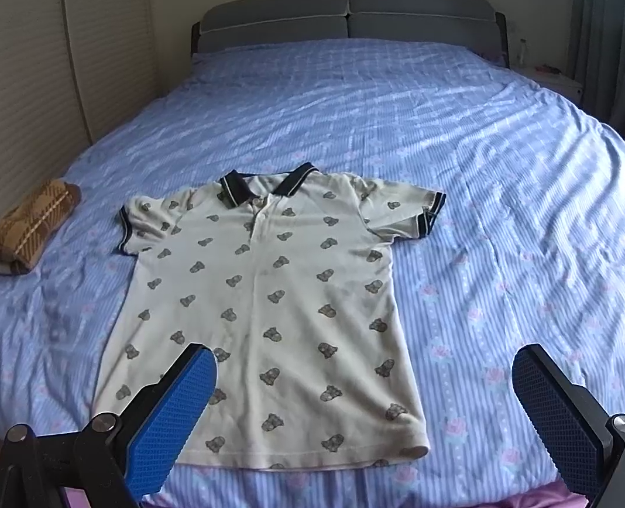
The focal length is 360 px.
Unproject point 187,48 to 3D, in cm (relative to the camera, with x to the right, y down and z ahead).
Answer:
(-92.0, -139.7, 211.2)

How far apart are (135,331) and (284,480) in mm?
256

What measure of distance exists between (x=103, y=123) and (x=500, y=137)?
78.38 inches

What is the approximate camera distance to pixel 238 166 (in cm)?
68.7

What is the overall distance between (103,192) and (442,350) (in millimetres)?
745

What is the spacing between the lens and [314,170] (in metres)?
0.610

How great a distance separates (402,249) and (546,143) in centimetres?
54.4

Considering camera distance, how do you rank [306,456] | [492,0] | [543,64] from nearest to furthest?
[306,456] → [492,0] → [543,64]

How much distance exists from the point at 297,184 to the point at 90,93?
1724 mm

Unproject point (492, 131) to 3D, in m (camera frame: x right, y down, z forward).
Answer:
(0.425, -0.295, 0.751)

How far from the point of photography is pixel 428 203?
545 millimetres

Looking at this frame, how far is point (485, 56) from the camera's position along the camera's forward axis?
1653 mm

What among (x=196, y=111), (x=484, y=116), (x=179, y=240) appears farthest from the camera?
(x=196, y=111)

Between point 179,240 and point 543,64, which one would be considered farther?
point 543,64

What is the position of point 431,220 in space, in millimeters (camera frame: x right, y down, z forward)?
(168, -47, 492)

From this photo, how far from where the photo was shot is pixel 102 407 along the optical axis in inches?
13.64

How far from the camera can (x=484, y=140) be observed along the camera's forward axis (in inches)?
27.98

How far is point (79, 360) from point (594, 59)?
258.9 centimetres

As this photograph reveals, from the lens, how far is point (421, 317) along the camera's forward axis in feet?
1.303

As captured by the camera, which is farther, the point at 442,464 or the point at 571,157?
the point at 571,157

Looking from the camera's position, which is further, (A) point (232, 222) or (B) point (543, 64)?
(B) point (543, 64)

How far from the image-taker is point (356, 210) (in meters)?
0.544

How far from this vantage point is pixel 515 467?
0.257 m
